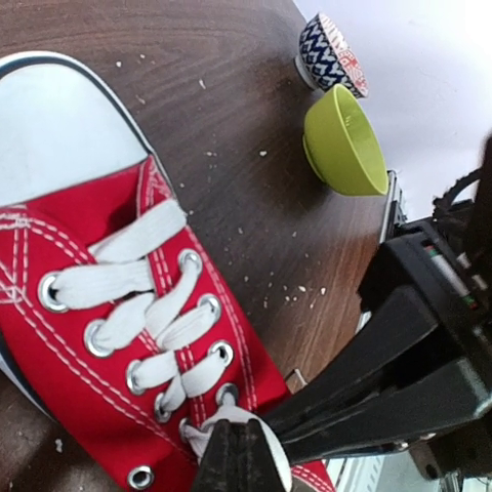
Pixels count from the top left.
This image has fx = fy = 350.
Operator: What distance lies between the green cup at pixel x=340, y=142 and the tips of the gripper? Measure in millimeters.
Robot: 239
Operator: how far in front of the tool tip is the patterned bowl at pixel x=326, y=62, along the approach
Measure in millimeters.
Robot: 307
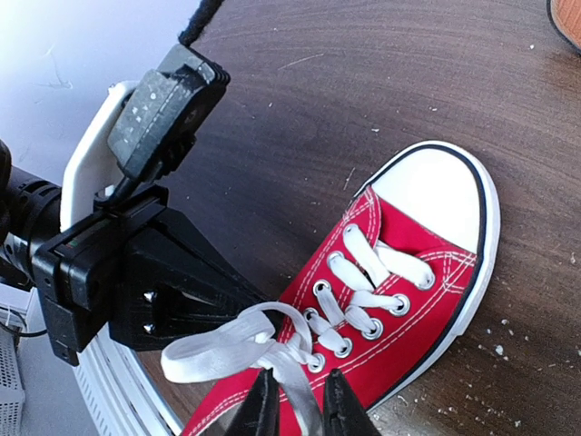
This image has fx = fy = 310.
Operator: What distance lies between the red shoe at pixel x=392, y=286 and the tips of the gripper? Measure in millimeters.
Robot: 62
